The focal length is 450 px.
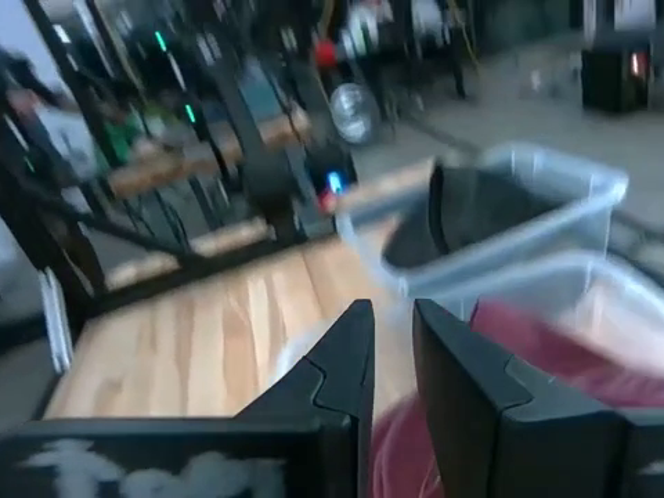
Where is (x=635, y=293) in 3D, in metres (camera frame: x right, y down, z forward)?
(0.204, 0.030, 0.288)

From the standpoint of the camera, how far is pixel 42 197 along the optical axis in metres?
0.686

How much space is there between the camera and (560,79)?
4.244 metres

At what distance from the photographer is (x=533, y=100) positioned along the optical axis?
402.7cm

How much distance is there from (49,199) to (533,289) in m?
0.683

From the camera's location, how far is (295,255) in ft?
2.590

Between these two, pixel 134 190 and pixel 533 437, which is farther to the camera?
pixel 134 190

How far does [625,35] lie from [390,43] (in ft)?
6.220

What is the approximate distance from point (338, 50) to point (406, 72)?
86.4 cm

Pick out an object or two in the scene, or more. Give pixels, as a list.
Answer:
- red cap [580,374]

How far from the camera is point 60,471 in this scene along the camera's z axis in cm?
3.5

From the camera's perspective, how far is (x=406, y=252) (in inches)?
20.57

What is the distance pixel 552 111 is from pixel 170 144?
3143 millimetres

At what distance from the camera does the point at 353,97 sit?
3.658 metres

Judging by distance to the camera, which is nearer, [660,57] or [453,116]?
[660,57]

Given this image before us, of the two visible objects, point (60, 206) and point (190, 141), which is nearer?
point (60, 206)

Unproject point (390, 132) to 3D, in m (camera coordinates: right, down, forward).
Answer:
(0.554, -1.087, 4.155)

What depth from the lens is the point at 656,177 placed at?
7.635ft
